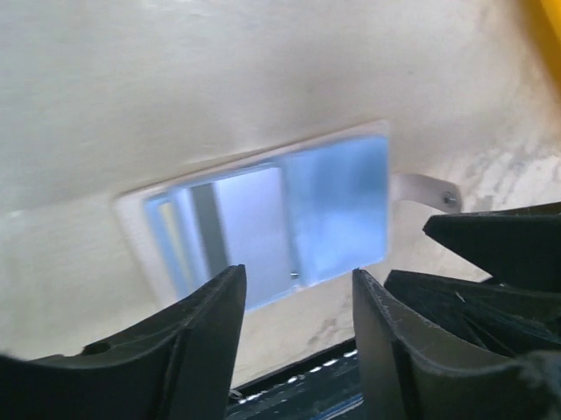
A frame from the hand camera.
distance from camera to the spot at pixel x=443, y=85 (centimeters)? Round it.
About 24 centimeters.
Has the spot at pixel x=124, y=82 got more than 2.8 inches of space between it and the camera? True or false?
True.
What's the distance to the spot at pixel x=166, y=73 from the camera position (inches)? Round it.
About 7 inches.
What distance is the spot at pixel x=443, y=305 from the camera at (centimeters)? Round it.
About 15 centimeters.
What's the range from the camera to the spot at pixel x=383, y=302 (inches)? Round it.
About 4 inches.
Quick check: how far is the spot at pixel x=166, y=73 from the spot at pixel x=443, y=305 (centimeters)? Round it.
About 16 centimeters.
